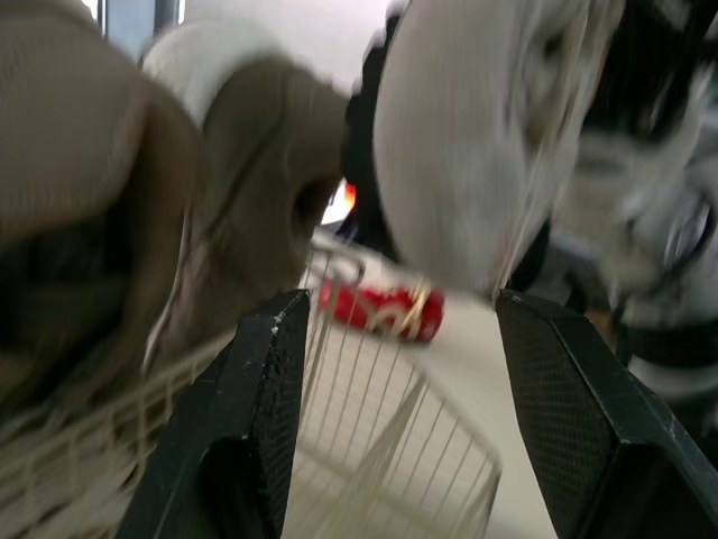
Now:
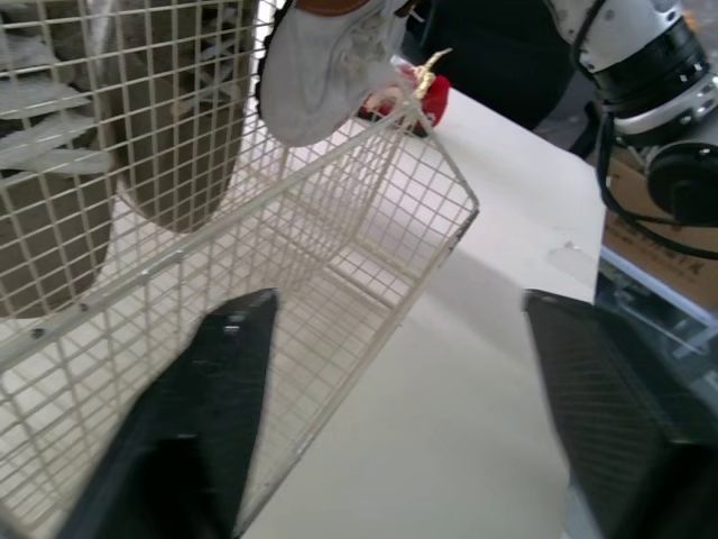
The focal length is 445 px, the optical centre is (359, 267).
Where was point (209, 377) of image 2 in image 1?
on the gripper
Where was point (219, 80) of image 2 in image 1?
hidden
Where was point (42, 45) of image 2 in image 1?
[104, 432]
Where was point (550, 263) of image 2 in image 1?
hidden
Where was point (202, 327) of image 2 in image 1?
on the gripper
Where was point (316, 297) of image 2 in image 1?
out of view
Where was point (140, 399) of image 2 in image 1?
on the gripper
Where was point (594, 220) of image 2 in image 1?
hidden
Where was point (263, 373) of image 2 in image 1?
on the gripper
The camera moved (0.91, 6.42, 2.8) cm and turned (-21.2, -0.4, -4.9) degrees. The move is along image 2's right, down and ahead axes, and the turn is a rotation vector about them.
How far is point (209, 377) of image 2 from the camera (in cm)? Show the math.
Same point in image 1: it moves with the camera, so can't triangulate
Estimated depth ≈ 6.6 cm
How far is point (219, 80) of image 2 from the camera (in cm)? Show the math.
Same point in image 1: hidden, so can't triangulate
Estimated depth ≈ 22.7 cm
